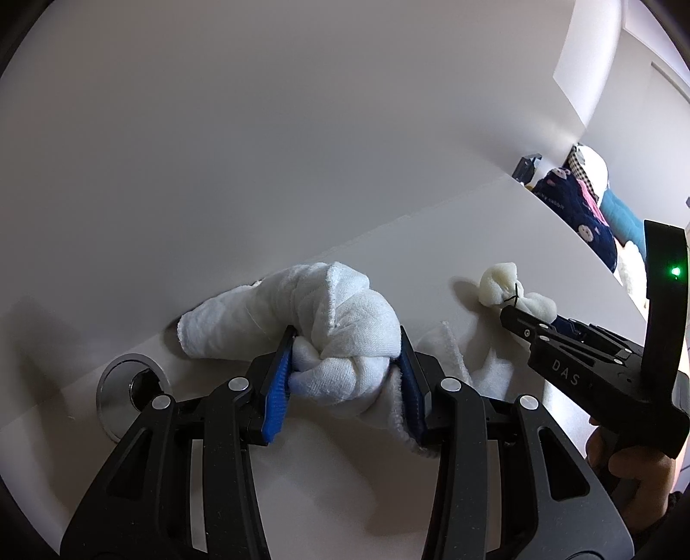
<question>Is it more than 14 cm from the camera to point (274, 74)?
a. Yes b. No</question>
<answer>b</answer>
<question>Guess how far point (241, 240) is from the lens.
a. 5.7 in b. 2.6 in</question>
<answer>a</answer>
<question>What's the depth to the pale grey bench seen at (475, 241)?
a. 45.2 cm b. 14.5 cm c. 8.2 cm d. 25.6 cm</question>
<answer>d</answer>
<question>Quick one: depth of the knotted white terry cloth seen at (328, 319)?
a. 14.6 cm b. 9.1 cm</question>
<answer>b</answer>
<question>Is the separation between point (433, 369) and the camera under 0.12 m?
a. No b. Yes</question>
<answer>b</answer>
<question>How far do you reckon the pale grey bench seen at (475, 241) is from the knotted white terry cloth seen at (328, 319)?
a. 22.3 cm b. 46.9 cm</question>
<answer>a</answer>
